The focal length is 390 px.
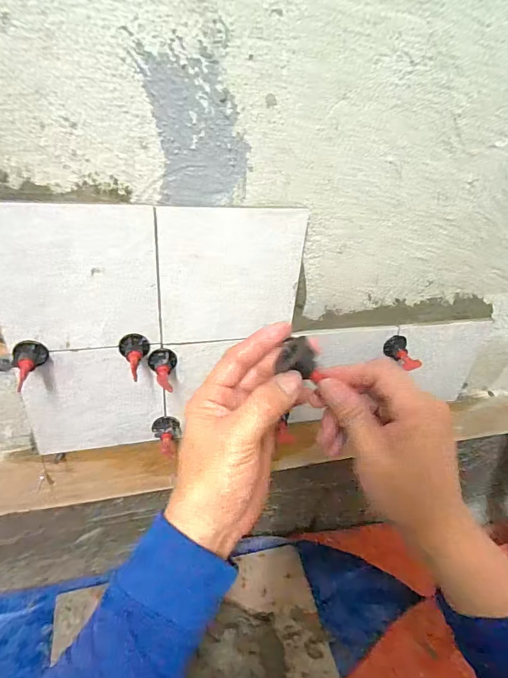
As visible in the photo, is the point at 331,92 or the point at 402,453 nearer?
the point at 402,453

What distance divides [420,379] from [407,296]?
0.126 metres

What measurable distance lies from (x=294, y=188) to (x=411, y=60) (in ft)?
0.486

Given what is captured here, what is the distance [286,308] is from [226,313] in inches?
2.71

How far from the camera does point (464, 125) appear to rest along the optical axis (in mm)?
404

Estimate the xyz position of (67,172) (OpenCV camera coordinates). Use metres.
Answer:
(-0.160, -0.143, 0.339)

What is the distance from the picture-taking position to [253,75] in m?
0.333

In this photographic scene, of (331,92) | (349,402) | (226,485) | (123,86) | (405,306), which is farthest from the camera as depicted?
(405,306)

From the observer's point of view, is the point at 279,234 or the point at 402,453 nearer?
the point at 402,453

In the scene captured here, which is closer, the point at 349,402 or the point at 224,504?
the point at 224,504

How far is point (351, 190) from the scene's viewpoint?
0.413 meters

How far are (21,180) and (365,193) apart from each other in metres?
0.327

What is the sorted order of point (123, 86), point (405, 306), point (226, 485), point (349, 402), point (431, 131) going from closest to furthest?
1. point (226, 485)
2. point (349, 402)
3. point (123, 86)
4. point (431, 131)
5. point (405, 306)

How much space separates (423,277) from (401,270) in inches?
1.39

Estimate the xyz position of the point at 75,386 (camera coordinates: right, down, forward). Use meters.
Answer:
(-0.196, 0.052, 0.434)

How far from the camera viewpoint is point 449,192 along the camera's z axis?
0.442m

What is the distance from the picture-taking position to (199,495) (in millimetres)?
248

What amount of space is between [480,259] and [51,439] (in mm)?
580

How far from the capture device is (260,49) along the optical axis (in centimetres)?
32.4

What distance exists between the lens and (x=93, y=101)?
1.035 ft

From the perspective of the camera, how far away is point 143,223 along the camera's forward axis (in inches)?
14.07

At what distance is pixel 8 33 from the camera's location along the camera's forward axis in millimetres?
282

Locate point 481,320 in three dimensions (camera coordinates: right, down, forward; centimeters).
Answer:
(32.5, -2.6, 56.4)
